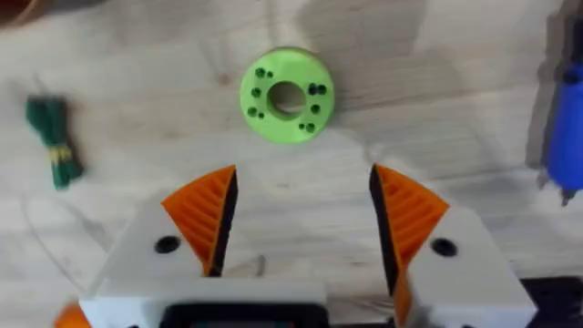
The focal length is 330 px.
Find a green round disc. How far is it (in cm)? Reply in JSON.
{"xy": [288, 65], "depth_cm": 29.2}
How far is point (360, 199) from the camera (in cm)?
37.1
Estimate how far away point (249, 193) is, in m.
0.39
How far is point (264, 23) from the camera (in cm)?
29.7
